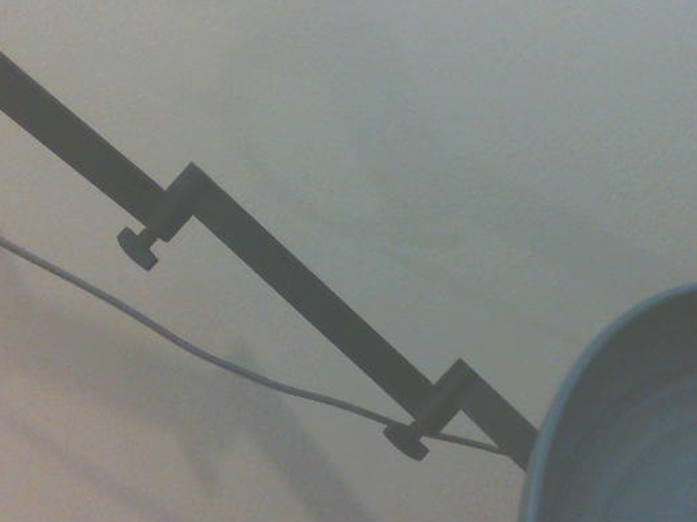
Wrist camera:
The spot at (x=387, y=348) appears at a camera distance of 54.9 cm.
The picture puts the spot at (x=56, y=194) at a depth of 62.0 cm.
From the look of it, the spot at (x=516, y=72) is 67.6 cm from the camera.
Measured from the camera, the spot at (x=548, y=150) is 69.7 cm away.
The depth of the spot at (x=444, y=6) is 65.2 cm.
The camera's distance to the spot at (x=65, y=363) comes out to 65.1 cm.
